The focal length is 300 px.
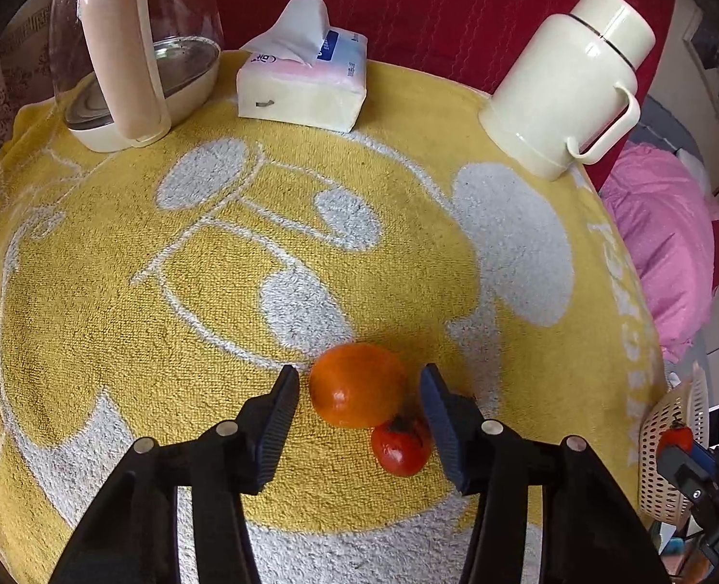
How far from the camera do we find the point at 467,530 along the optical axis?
0.385ft

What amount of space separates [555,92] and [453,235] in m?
0.198

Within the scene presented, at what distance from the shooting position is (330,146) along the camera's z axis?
195 millimetres

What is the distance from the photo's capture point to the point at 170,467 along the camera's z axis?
6.0cm

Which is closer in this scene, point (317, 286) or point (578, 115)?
point (317, 286)

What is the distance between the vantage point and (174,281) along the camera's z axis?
13.0cm

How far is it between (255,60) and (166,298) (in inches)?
6.64

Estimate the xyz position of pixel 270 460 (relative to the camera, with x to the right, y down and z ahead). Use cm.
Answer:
(-2.6, 4.9, 7.4)

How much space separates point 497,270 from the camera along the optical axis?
188mm

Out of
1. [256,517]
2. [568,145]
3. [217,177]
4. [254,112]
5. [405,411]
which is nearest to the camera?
[256,517]

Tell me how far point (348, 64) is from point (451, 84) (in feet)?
0.617

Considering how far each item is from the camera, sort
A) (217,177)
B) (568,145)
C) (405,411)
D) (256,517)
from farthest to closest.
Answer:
(568,145), (217,177), (405,411), (256,517)

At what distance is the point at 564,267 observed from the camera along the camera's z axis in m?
0.215

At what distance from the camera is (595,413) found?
169 mm

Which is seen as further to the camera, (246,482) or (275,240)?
(275,240)

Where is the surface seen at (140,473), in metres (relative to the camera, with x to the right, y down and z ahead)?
(-0.058, 0.048, 0.051)

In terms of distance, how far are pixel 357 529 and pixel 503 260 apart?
0.191 m

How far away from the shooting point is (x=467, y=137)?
25.4 cm

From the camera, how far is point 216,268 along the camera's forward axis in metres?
0.138

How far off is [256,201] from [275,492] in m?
0.154

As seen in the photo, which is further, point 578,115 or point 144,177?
point 578,115

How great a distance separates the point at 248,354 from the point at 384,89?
0.275m

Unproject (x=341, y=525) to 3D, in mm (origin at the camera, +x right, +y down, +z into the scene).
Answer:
(-9, 110, 108)
